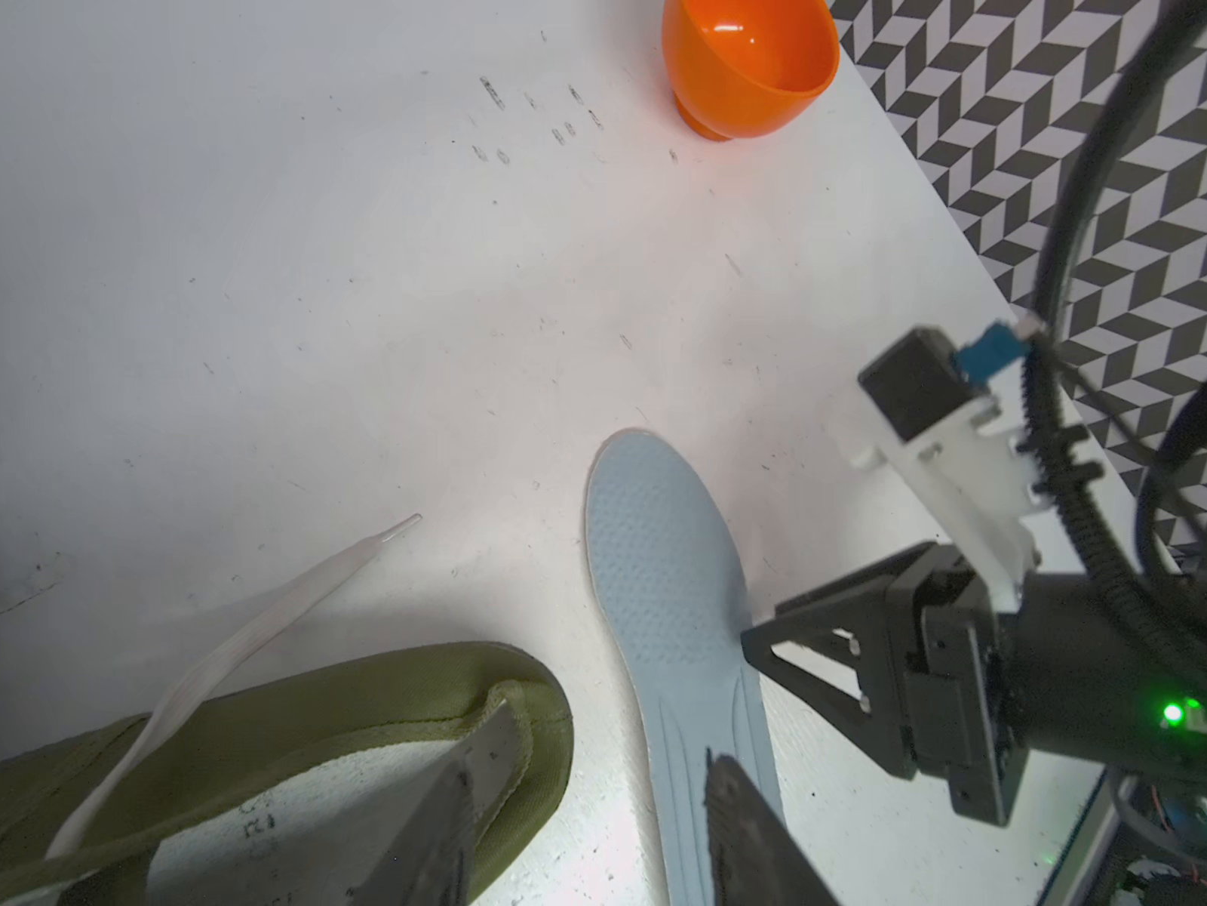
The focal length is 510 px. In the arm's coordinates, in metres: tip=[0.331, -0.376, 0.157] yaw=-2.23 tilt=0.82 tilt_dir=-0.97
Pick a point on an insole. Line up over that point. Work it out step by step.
Insole: pixel (666, 571)
Going straight down, the gripper lands at: (461, 697)
Gap right in the picture ≈ 0.108 m
Gap up in the picture ≈ 0.050 m
Picture right, in the arm's axes = (cos(yaw), sin(yaw)) = (cos(-2.23), sin(-2.23)) = (-0.612, -0.790)
Picture up, in the arm's axes = (-sin(yaw), cos(yaw)) = (0.790, -0.612)
Move = gap right × picture right + gap up × picture up = 0.108 × (-0.612, -0.790) + 0.050 × (0.790, -0.612) = (-0.027, -0.116) m
New position = tip + move = (0.331, -0.376) + (-0.027, -0.116) = (0.304, -0.492) m
Length of the move = √((-0.027)² + (-0.116)²) = 0.119 m
Lined up already (within 0.02 m)? 0.119 ≥ 0.02, so no
